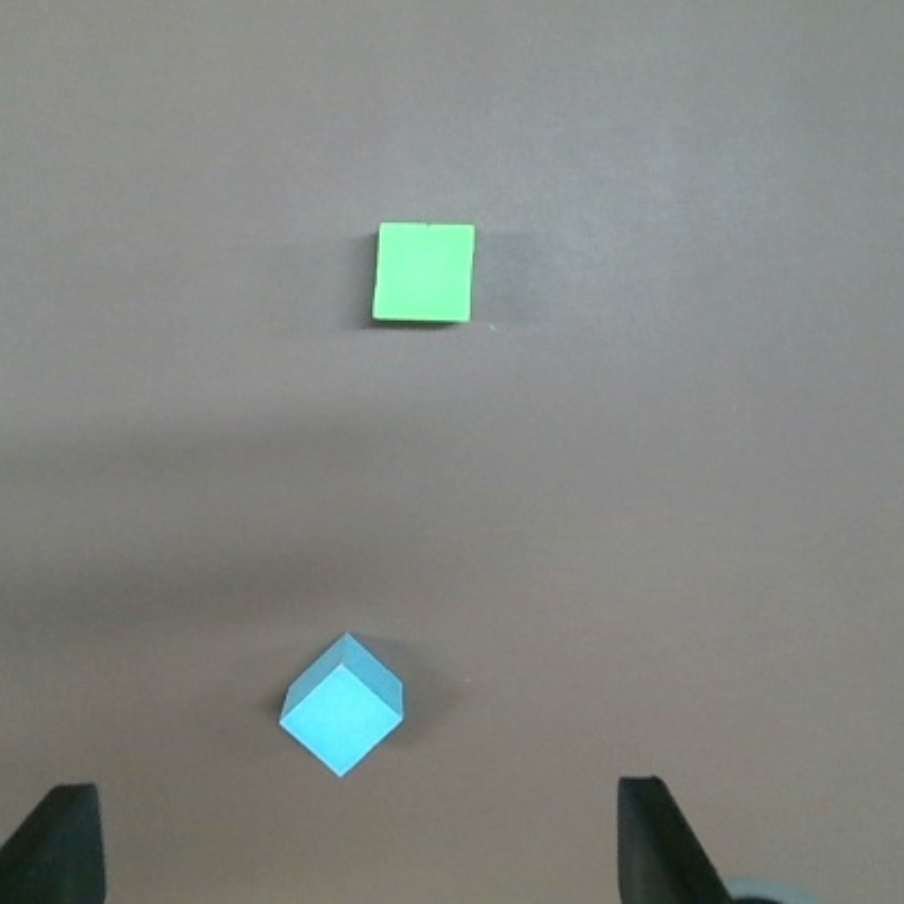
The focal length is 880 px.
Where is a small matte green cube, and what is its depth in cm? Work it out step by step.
Pixel: (423, 262)
Endpoints: (421, 319), (426, 223)
Size in the image = √((426 − 421)² + (319 − 223)²) = 96 px
Actual size ≈ 5.7 cm
Distance from the camera = focal length × actual size ÷ size in the image = 880 × 5.7 ÷ 96 = 52.2 cm
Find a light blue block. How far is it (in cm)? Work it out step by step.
Pixel: (348, 700)
Endpoints: (304, 744), (383, 665)
Size in the image = √((383 − 304)² + (744 − 665)²) = 112 px
Actual size ≈ 7.6 cm
Distance from the camera = focal length × actual size ÷ size in the image = 880 × 7.6 ÷ 112 = 59.7 cm
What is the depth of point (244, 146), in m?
0.580
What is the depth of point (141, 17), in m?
0.563
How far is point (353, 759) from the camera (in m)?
0.600
